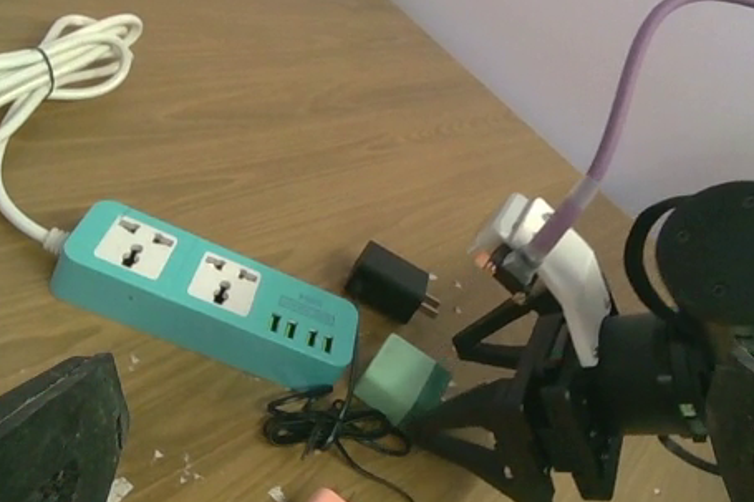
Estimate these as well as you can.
Q: With x set to the teal power strip's center column, would img[:, x:] contain the plug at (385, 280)'s center?
A: Yes.
Q: Suppose each object is pasted where the other one was. Is the teal power strip now to the left or right of the plug?
A: Right.
